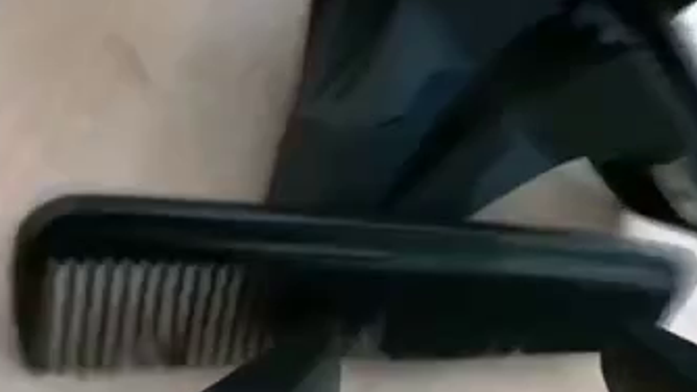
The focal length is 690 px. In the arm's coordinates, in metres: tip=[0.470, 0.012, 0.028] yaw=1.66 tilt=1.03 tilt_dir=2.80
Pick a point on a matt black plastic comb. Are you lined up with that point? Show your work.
Matt black plastic comb: pixel (343, 290)
Where the gripper would land, going straight down: (424, 371)
Error right in the image ≈ -0.020 m
Error up in the image ≈ 0.008 m
Image right, in the arm's axes = (cos(yaw), sin(yaw)) = (cos(1.66), sin(1.66)) = (-0.089, 0.996)
Image up, in the arm's axes = (-sin(yaw), cos(yaw)) = (-0.996, -0.089)
Move = error right × image right + error up × image up = -0.020 × (-0.089, 0.996) + 0.008 × (-0.996, -0.089) = (-0.006, -0.021) m
New position = tip + move = (0.470, 0.012) + (-0.006, -0.021) = (0.464, -0.009) m
Distance to move = √((-0.006)² + (-0.021)²) = 0.022 m
Lined up (within 0.02 m)? 0.022 ≥ 0.02, so no
